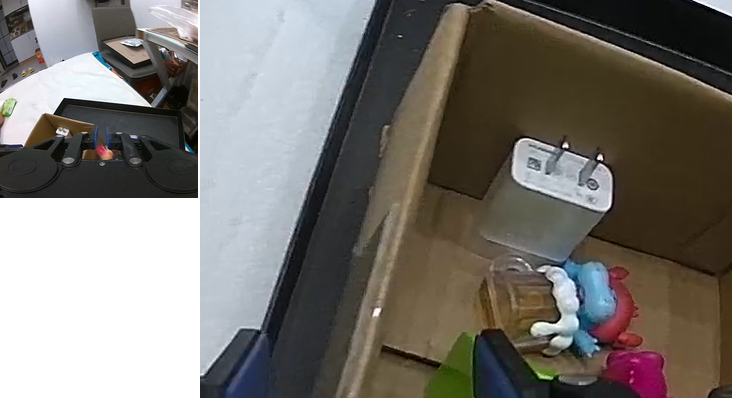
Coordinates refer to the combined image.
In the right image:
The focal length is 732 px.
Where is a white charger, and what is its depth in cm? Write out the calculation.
Pixel: (549, 195)
Edge pixels: (494, 180), (596, 222)
Apparent size = sqrt((596 - 494)^2 + (222 - 180)^2) = 110 px
True size ≈ 3.8 cm
Depth = focal length * true size / apparent size = 732 * 3.8 / 110 = 25.3 cm
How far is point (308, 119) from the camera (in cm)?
29.4
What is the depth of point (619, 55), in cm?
20.7
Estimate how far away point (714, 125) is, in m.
0.22
